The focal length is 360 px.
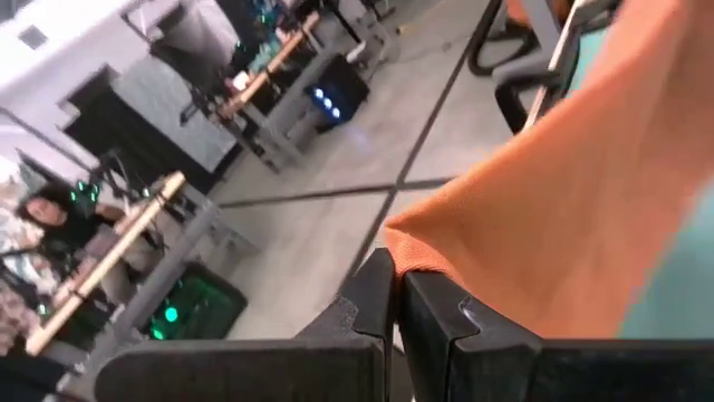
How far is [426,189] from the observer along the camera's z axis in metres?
2.104

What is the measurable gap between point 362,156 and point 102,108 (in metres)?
2.561

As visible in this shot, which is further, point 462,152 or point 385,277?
point 462,152

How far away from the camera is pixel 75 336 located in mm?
2149

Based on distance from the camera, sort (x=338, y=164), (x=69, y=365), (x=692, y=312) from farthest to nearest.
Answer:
1. (x=338, y=164)
2. (x=69, y=365)
3. (x=692, y=312)

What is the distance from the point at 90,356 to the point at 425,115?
264.2 cm

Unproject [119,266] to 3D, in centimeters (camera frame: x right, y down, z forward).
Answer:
(-156.8, 40.9, 233.5)

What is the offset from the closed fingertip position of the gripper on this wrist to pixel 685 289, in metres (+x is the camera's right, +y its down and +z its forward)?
(0.236, 0.046, 0.161)

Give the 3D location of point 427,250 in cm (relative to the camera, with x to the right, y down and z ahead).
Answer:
(1.9, 1.3, 10.3)

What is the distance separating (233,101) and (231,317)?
1867 mm

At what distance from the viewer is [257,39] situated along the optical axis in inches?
124.60

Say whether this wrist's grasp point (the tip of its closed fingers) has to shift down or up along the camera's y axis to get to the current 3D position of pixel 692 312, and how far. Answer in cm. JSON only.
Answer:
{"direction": "down", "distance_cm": 6.0}

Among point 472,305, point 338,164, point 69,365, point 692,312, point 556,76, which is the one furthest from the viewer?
point 338,164

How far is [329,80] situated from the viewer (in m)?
3.384

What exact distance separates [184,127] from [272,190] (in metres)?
1.129

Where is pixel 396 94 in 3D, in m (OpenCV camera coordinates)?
(0.347, -1.050, 3.481)

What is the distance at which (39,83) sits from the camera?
3133 mm

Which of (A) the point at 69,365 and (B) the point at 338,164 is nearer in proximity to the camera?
(A) the point at 69,365

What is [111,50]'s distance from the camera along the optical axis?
3.451 metres

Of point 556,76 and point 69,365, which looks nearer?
point 556,76

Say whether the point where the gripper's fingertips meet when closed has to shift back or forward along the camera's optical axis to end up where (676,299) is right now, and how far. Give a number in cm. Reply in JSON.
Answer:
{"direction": "forward", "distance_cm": 16.0}

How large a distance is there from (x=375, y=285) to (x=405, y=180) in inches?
89.32

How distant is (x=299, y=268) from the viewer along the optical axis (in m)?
2.482

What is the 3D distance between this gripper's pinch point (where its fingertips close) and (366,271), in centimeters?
2.3

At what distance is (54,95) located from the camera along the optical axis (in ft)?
10.564

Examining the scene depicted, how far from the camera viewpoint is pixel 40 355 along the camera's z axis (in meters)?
2.054

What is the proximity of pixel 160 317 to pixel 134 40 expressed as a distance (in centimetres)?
289.2
